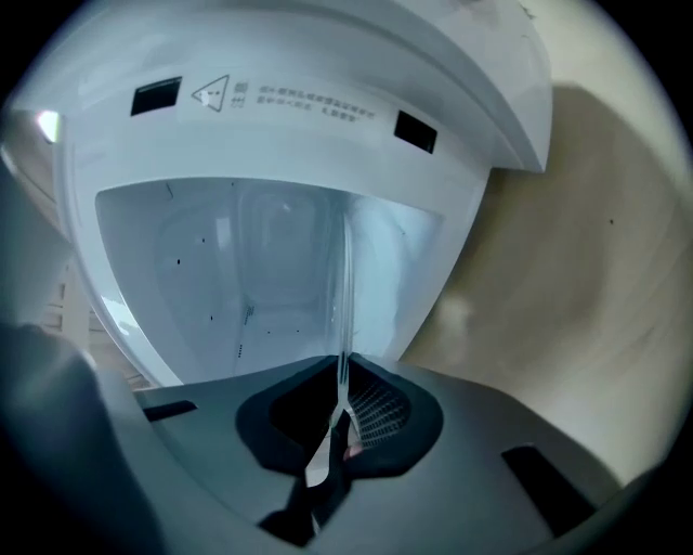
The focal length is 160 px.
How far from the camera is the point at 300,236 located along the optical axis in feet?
1.067

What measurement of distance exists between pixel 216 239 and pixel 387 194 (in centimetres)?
26.9

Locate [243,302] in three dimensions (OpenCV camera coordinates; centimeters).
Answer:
(-23.0, 6.0, 32.7)

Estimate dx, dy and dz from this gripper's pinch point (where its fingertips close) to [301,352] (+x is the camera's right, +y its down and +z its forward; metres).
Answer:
(-0.084, 0.103, 0.203)

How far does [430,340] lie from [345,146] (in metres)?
0.166

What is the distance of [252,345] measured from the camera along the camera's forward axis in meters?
0.283

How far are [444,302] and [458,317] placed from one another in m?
0.018

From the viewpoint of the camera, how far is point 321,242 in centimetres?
34.3

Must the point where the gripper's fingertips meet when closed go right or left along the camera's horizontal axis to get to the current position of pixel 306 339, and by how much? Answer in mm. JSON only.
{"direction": "left", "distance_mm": 79}

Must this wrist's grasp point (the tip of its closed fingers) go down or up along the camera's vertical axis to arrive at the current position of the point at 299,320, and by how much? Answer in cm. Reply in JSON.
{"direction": "down", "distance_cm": 5.3}

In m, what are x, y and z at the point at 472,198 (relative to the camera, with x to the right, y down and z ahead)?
(0.077, -0.047, 0.080)

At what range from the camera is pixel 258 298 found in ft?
1.171

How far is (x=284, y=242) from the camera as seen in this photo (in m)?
0.320

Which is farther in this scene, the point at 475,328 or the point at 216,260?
the point at 216,260

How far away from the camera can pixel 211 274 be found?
0.216m

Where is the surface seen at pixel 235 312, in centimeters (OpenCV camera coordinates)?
(-22.2, 7.3, 28.8)

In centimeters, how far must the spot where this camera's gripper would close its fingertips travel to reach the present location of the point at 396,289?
6.8

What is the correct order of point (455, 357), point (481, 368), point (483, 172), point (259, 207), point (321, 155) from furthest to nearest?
1. point (259, 207)
2. point (455, 357)
3. point (481, 368)
4. point (483, 172)
5. point (321, 155)

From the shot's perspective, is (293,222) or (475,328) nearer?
(475,328)

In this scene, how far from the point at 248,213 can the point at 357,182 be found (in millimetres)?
290

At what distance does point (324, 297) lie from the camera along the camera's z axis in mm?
379

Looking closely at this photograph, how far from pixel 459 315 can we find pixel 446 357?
0.041m

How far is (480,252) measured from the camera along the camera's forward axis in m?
0.101

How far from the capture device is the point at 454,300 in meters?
0.122

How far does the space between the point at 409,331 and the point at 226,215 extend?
30.6 centimetres

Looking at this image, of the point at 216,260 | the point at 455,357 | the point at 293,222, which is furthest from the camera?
the point at 293,222

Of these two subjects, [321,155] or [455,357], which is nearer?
[321,155]
